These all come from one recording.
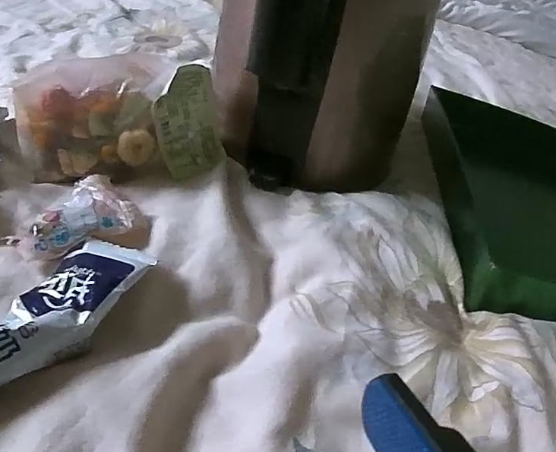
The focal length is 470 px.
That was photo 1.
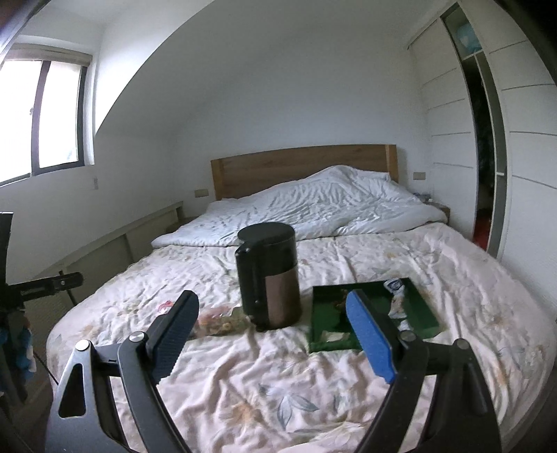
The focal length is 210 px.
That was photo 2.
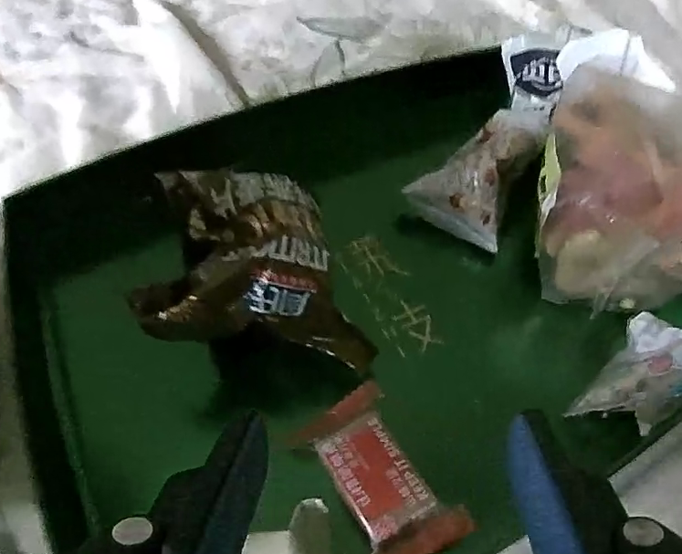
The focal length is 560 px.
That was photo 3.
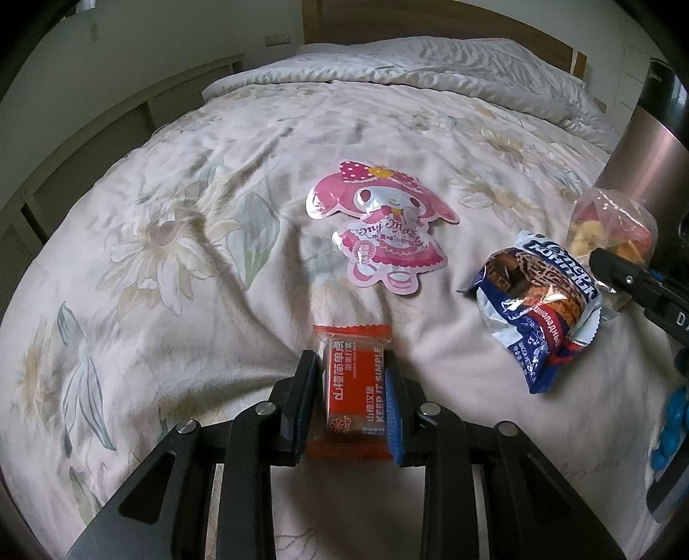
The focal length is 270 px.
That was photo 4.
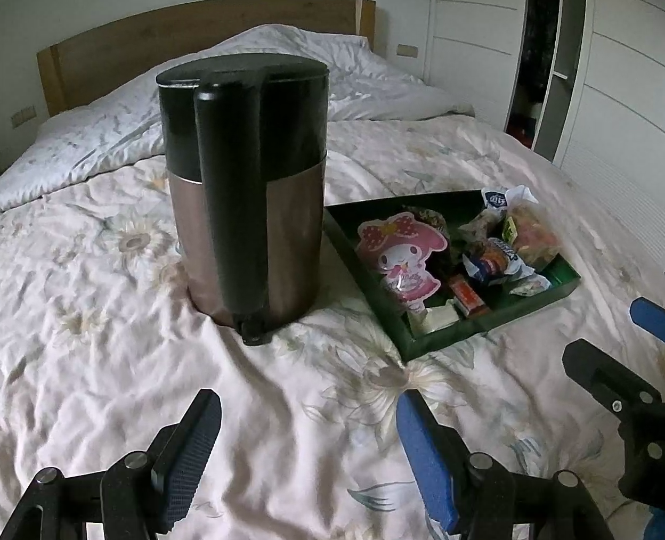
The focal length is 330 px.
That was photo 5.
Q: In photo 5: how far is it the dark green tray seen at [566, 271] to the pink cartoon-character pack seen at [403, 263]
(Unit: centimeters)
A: 26.6
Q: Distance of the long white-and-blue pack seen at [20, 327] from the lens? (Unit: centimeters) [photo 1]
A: 14.8
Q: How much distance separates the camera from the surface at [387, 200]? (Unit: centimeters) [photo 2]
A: 138.6
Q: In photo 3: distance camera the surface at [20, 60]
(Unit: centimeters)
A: 36.3
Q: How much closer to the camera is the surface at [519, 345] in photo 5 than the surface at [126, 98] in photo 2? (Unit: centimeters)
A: 83.0
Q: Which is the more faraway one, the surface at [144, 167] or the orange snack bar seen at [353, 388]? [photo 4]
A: surface at [144, 167]
